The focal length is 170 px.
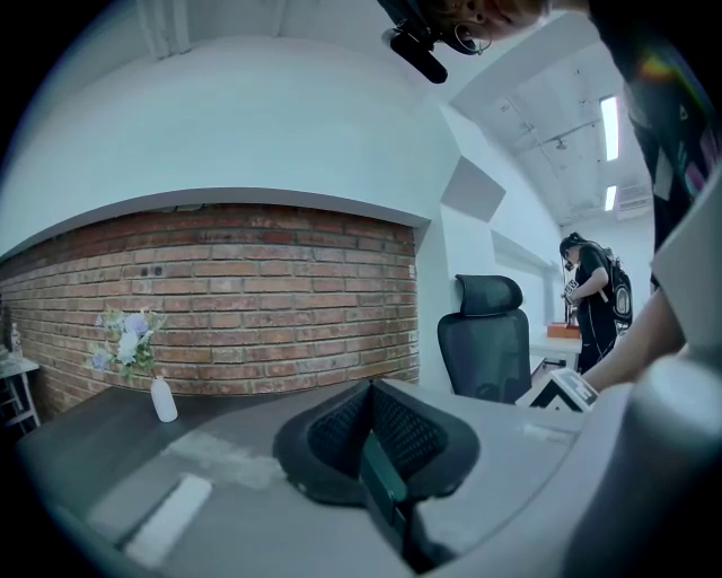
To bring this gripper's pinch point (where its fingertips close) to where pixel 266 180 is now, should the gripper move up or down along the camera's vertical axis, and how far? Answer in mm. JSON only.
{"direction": "up", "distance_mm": 384}

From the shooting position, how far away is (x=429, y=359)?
684 millimetres

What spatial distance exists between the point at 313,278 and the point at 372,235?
30.8 cm

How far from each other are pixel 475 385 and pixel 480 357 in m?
0.098

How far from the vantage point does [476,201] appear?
655mm

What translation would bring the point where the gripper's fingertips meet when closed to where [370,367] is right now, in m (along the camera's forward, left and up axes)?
(0.539, -0.019, -0.256)

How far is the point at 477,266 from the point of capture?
67.8 centimetres

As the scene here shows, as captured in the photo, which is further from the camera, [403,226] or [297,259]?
[403,226]

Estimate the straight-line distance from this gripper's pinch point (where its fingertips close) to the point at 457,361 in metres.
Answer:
0.502

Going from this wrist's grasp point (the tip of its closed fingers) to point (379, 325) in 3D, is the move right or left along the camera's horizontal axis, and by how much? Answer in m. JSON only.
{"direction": "right", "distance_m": 0.056}

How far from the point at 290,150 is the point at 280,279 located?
43.9 cm

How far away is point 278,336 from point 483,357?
71.3cm

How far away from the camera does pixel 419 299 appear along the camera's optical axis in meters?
0.755

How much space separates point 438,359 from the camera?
2.089 feet

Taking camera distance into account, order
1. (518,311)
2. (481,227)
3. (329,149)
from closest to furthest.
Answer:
(329,149)
(518,311)
(481,227)

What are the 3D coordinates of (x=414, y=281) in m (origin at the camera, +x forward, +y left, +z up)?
(0.766, -0.234, 0.042)

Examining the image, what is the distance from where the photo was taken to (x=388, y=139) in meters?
0.612

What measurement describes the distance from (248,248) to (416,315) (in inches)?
28.69

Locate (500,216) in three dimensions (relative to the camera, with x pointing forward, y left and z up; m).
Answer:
(0.925, -0.932, 0.511)

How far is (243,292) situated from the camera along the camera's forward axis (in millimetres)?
491

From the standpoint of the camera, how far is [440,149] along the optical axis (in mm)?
560

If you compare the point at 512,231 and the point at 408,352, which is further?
the point at 512,231

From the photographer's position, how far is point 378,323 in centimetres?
67.8

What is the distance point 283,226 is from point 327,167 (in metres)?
0.255

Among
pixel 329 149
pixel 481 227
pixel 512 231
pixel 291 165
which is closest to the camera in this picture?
pixel 291 165

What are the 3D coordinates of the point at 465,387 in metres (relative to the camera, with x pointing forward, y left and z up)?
(0.463, -0.331, -0.317)

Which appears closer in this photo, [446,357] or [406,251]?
[446,357]
